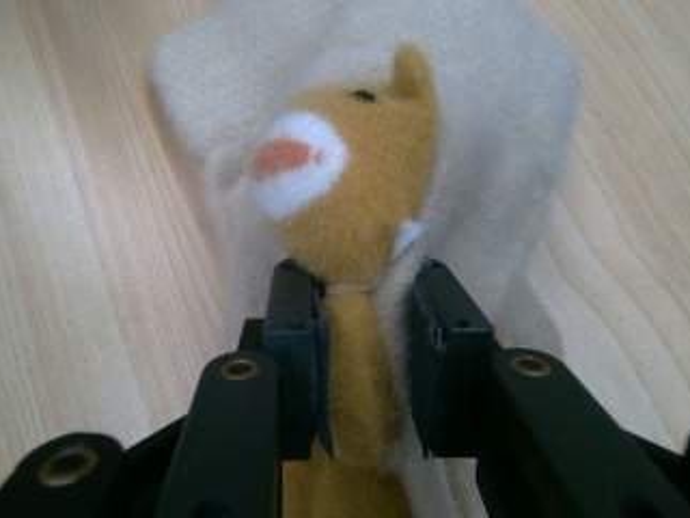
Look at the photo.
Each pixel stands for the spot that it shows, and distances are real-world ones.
The estimated distance from point (535, 285) to point (152, 117) is 148 mm.
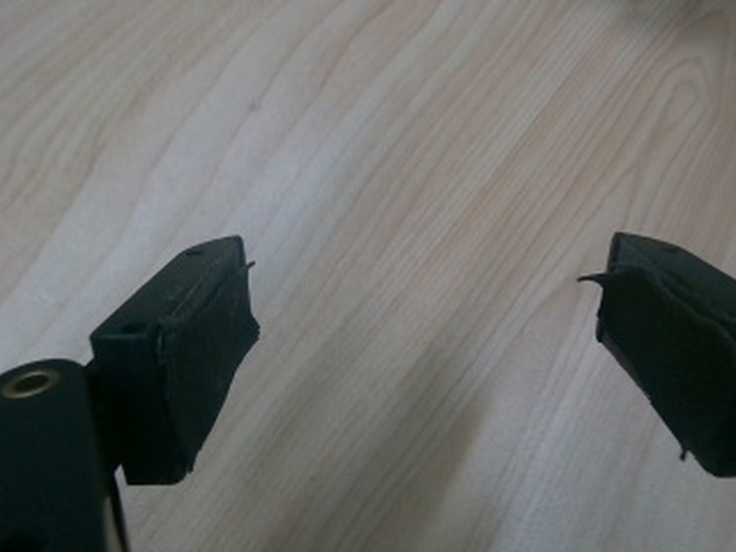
The estimated distance from point (54, 106) to point (385, 63) is 105 mm.
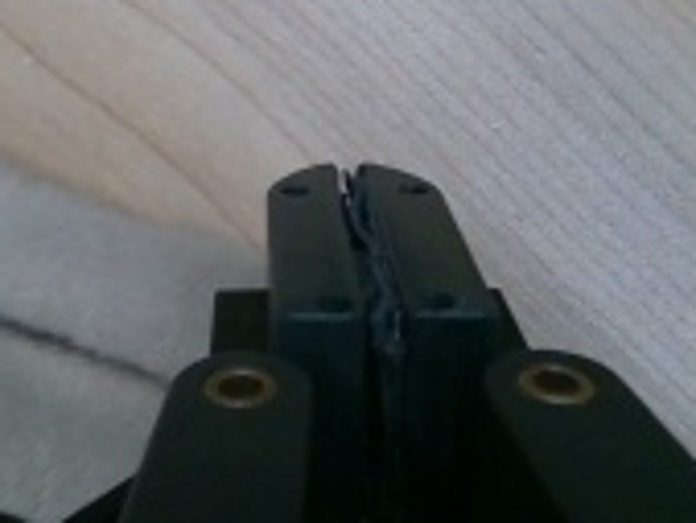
The estimated distance from point (405, 2) to point (438, 257) is 70 mm.
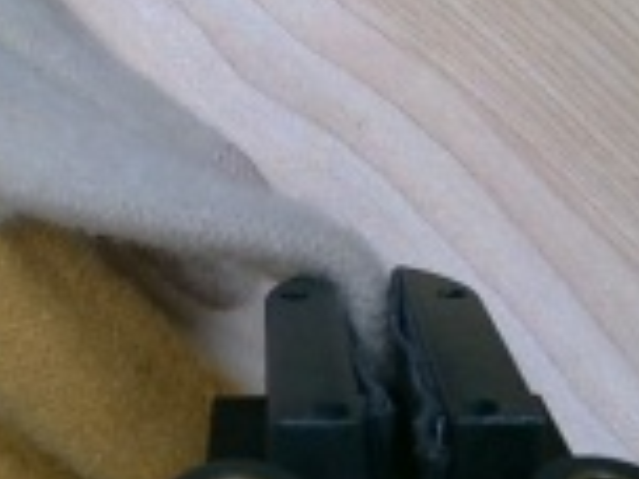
The estimated distance from point (195, 77) to point (266, 241) is 76 mm.
